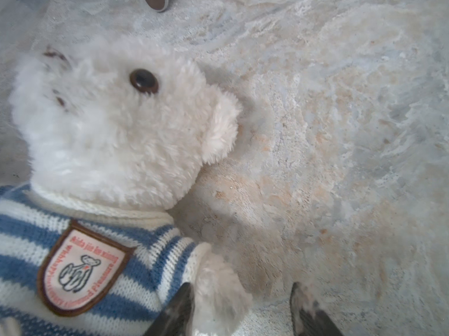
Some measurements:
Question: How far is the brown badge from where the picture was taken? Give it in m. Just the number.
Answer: 0.097

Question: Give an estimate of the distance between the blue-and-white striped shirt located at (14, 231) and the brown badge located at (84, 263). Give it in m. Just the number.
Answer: 0.038

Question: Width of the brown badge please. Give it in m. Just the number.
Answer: 0.033

